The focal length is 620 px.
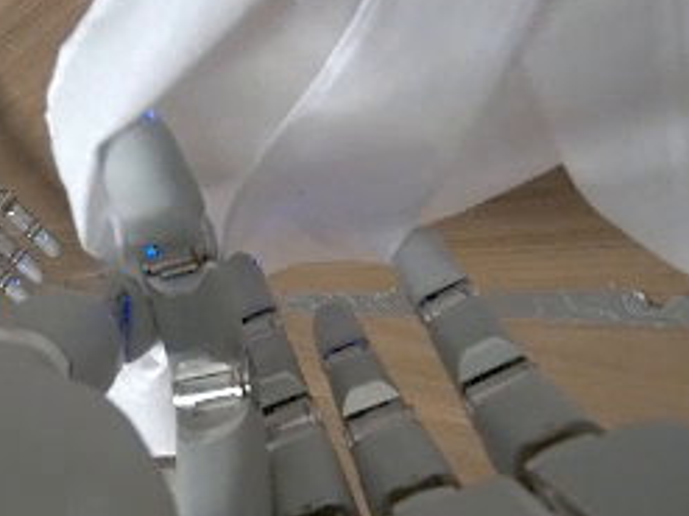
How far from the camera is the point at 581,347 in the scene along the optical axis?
354 millimetres

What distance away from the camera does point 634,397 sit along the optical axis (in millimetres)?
355

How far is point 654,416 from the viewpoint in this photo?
0.356 meters

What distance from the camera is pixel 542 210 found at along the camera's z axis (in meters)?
0.320

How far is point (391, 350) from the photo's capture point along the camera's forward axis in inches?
17.07

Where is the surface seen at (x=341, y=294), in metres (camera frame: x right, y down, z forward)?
(-0.005, 0.023, 0.426)

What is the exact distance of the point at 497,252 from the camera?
0.346m

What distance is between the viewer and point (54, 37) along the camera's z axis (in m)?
0.427

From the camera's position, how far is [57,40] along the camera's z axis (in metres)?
0.428

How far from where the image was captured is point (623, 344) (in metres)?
0.340
